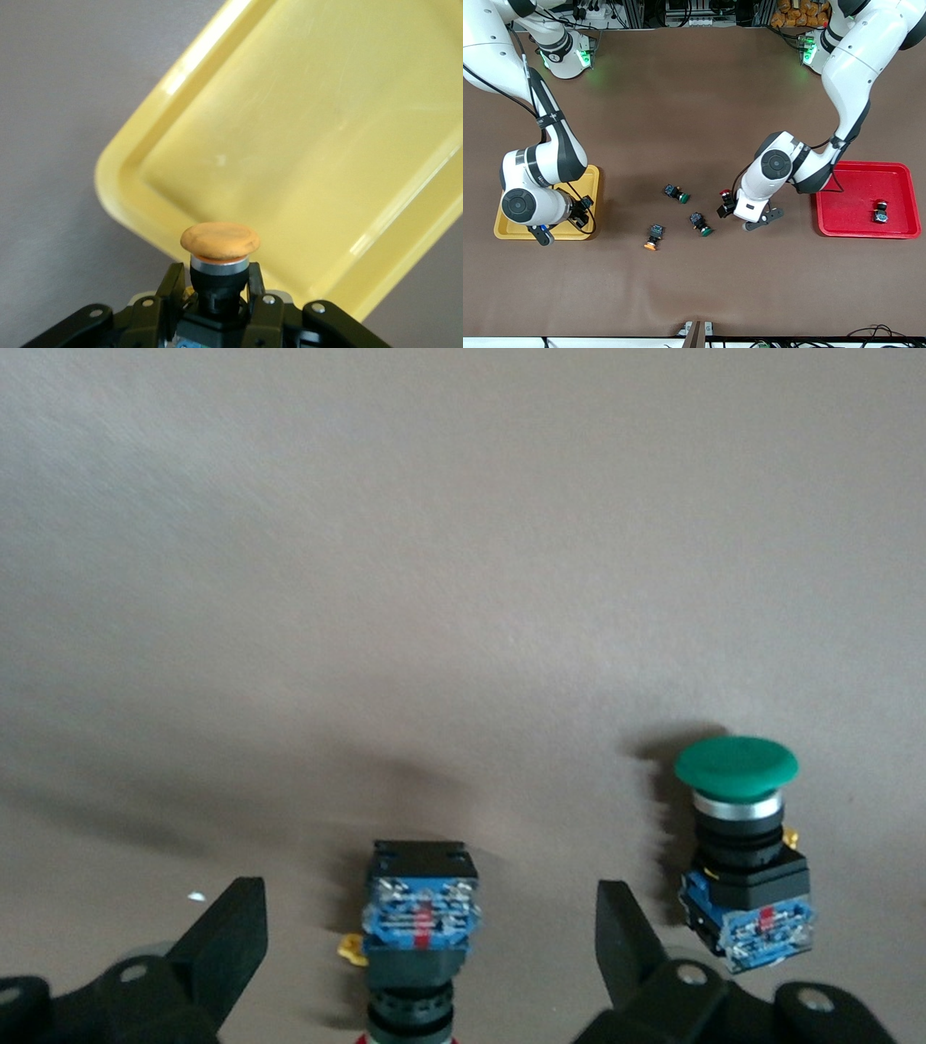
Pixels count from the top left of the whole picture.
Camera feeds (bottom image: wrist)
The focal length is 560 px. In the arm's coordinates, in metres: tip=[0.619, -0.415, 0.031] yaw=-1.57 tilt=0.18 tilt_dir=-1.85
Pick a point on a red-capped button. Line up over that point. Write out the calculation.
Red-capped button: pixel (417, 927)
Going straight down, the gripper lands at: (429, 899)
Gap right in the picture ≈ -0.004 m
Gap up in the picture ≈ -0.009 m
Picture right, in the arm's axes = (cos(yaw), sin(yaw)) = (cos(-1.57), sin(-1.57)) = (0.001, -1.000)
Picture up, in the arm's axes = (-sin(yaw), cos(yaw)) = (1.000, 0.001)
Move = gap right × picture right + gap up × picture up = -0.004 × (0.001, -1.000) + (-0.009) × (1.000, 0.001) = (-0.009, 0.004) m
Target = tip + move = (0.619, -0.415) + (-0.009, 0.004) = (0.610, -0.411) m
Distance to move = √((-0.009)² + 0.004²) = 0.010 m
Lined up already (within 0.02 m)? 0.010 < 0.02, so yes
